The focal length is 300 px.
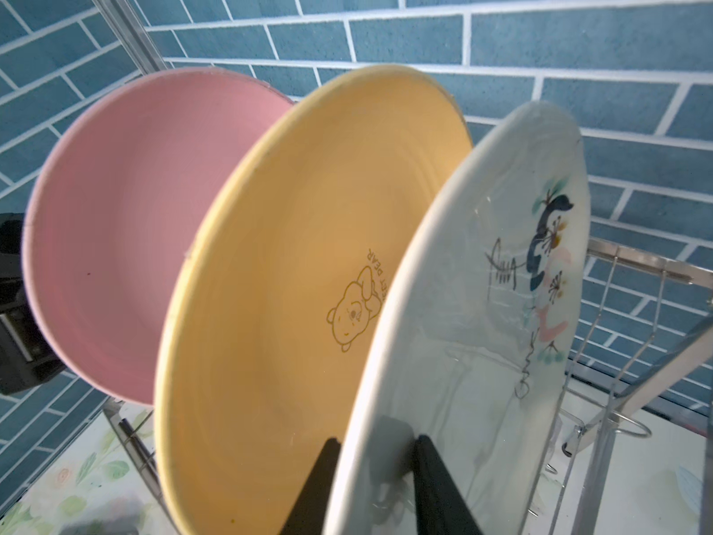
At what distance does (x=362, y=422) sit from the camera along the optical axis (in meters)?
0.062

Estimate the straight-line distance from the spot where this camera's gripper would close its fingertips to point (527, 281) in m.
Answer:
0.109

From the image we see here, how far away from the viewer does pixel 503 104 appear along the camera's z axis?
10.76 inches

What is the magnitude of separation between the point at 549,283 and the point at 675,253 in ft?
0.722

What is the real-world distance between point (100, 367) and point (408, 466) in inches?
6.23

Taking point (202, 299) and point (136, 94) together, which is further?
point (136, 94)

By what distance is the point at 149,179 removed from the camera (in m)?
0.162

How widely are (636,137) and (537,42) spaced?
4.15 inches

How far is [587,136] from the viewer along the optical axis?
24.9 centimetres

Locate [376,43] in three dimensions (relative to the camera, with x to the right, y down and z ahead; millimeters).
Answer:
(22, -207, 306)

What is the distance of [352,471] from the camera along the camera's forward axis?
0.059m

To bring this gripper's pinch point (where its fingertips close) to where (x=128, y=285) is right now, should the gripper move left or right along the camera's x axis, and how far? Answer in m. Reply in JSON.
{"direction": "left", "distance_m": 0.124}

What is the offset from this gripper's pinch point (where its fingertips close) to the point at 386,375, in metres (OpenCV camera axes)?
(0.002, -0.031, -0.025)

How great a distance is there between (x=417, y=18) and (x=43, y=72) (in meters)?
0.553

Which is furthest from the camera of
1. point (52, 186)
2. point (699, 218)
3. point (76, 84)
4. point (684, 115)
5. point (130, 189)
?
point (76, 84)

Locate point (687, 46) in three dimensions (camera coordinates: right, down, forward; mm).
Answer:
(210, -132, 184)

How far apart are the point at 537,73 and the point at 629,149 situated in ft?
0.310

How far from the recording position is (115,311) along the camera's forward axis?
0.532 feet

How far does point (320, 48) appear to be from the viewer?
350mm

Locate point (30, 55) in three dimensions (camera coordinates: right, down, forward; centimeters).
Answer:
(-45.6, -27.7, 46.5)

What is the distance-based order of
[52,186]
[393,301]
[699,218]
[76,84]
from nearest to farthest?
[393,301] < [52,186] < [699,218] < [76,84]

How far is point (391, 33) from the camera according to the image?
29.2 cm

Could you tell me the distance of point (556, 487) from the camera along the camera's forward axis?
364 millimetres

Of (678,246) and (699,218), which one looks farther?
(678,246)

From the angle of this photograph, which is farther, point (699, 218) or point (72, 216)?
point (699, 218)

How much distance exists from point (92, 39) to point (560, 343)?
2.415 feet

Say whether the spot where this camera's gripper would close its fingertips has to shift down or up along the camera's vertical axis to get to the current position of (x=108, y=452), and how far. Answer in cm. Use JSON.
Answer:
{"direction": "down", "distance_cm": 25.6}
